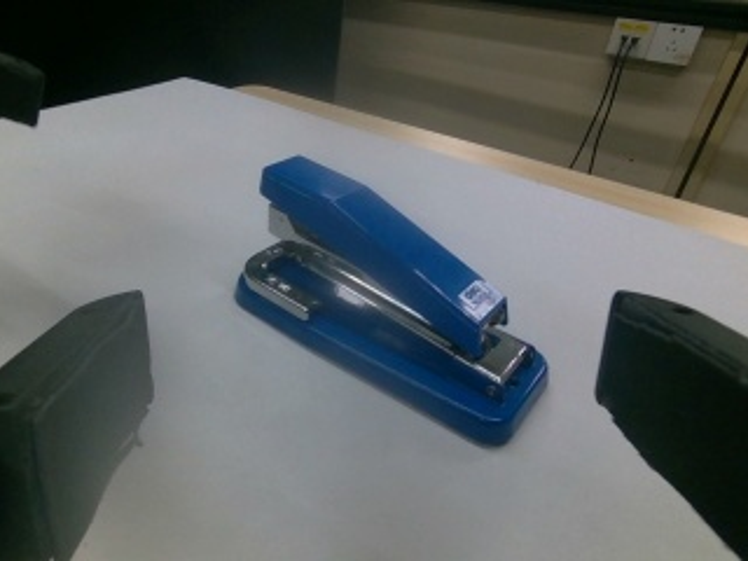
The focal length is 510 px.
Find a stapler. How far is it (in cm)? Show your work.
Position in the image: (358, 286)
Endpoints: (269, 227), (543, 384)
Apparent size = sqrt((543 - 269)^2 + (384 - 227)^2) = 316 px
True size ≈ 12.9 cm
Distance = focal length * true size / apparent size = 510 * 12.9 / 316 = 20.8 cm
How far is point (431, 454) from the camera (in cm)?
16.9
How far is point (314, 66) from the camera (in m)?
1.220
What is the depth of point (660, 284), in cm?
25.5
